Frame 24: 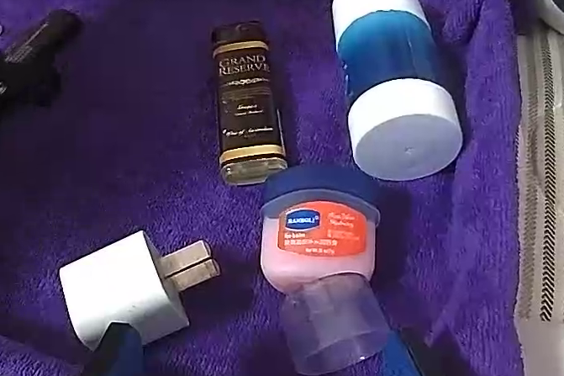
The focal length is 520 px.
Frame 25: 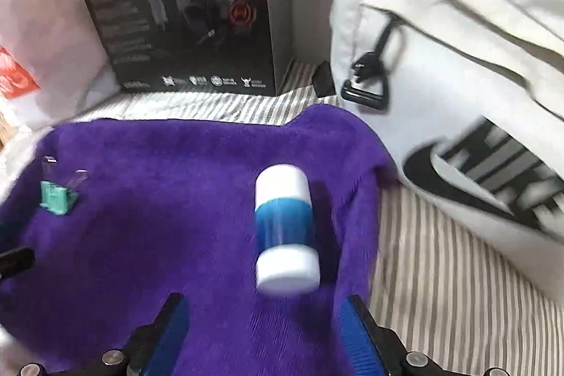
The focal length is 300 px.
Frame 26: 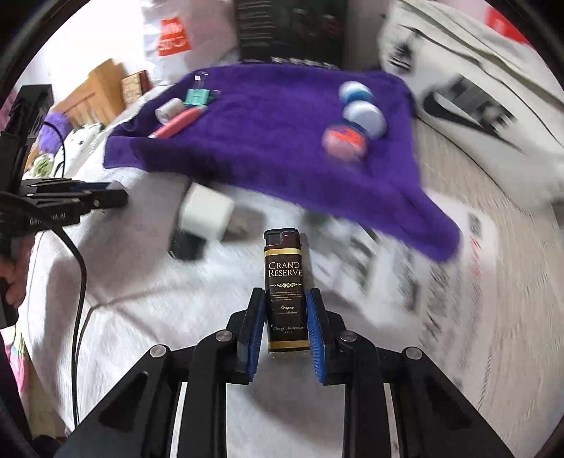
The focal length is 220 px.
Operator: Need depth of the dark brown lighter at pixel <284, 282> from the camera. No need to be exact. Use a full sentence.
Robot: The dark brown lighter at pixel <284, 282> is at a depth of 119 mm.
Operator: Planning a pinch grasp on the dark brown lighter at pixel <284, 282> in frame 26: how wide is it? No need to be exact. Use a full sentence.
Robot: The physical width of the dark brown lighter at pixel <284, 282> in frame 26 comes out to 21 mm.
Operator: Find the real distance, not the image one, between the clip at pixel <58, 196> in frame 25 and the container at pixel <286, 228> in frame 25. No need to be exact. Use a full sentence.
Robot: The clip at pixel <58, 196> in frame 25 and the container at pixel <286, 228> in frame 25 sit about 213 mm from each other.
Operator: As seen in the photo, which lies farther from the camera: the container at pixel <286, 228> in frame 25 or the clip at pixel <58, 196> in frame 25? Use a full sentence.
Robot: Of the container at pixel <286, 228> in frame 25 and the clip at pixel <58, 196> in frame 25, the camera is farther from the clip.
